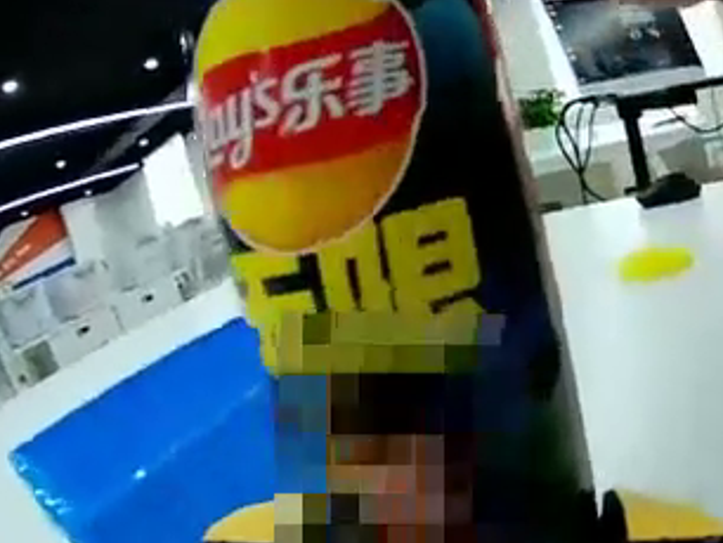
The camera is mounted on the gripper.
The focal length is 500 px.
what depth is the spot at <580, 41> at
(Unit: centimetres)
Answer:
It's about 83.1 cm away.
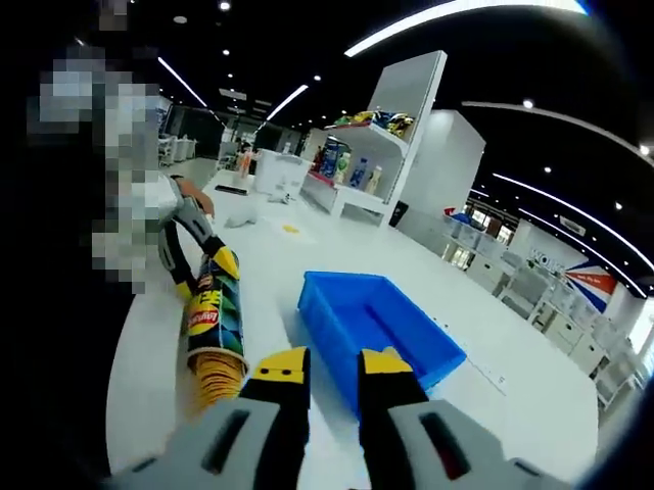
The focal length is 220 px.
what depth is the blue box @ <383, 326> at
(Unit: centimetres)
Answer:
It's about 37.5 cm away.
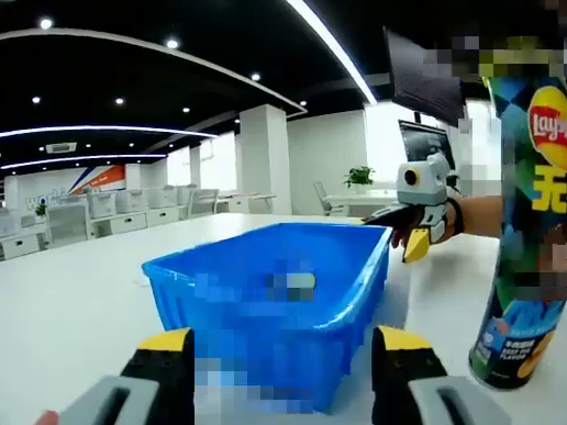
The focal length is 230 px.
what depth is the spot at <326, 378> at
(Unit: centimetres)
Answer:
It's about 9.1 cm away.
